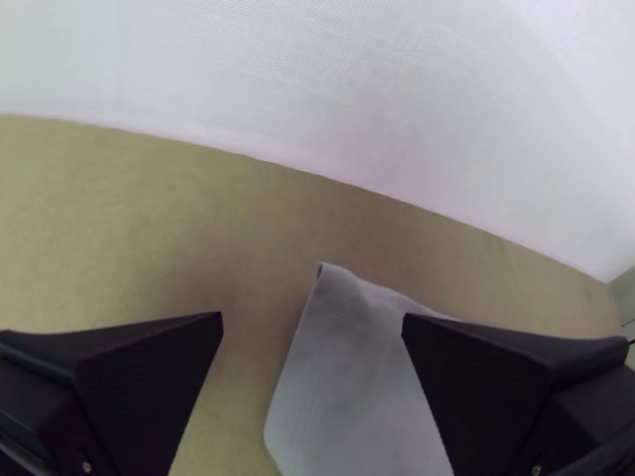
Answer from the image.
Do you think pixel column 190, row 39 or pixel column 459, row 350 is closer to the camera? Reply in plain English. Pixel column 459, row 350 is closest.
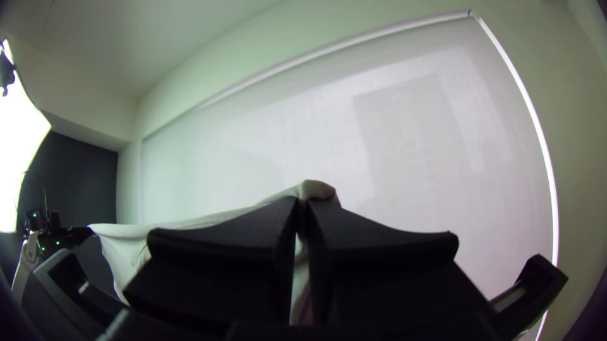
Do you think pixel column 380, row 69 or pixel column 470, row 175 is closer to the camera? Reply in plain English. Pixel column 470, row 175 is closest.
